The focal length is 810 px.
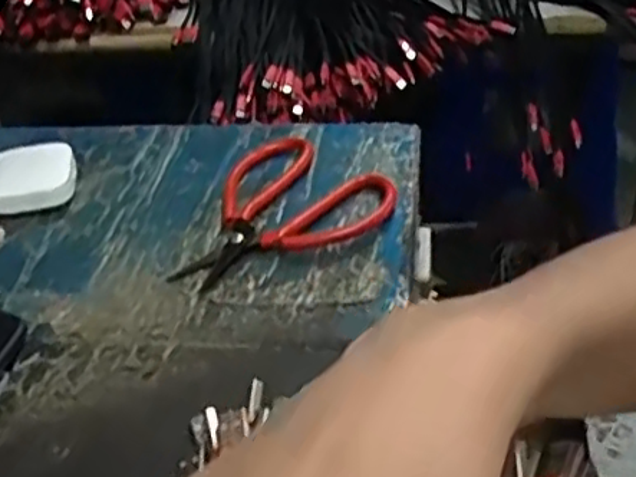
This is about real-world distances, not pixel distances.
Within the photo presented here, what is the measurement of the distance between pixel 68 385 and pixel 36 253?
104 mm

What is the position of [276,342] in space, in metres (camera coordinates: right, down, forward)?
(-0.019, 0.049, 0.382)

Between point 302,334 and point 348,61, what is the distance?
1.112ft

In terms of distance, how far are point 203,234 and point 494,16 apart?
15.47 inches

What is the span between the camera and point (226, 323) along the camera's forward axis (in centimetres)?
39.3

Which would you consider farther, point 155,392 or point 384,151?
point 384,151

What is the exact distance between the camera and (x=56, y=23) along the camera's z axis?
754 mm

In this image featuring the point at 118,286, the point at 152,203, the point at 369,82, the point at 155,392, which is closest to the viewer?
the point at 155,392

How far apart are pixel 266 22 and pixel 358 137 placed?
0.835ft

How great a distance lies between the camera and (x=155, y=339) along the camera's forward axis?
39.1cm

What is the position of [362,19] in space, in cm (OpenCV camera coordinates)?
(3.9, -19.3, 71.7)

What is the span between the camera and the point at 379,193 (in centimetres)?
45.9

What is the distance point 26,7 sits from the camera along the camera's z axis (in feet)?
2.43

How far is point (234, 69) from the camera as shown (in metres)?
0.72

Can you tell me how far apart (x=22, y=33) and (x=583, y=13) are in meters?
0.50

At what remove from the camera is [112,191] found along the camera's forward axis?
486 mm

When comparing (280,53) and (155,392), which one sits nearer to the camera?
(155,392)

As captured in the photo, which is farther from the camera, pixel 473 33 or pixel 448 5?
pixel 448 5

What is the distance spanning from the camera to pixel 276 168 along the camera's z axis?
0.49 meters

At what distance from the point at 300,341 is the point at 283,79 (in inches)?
12.80

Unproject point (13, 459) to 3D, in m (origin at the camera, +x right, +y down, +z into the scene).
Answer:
(-0.128, 0.093, 0.348)

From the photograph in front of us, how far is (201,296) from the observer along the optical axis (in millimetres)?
409

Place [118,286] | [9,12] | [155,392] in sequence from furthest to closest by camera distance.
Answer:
[9,12] → [118,286] → [155,392]
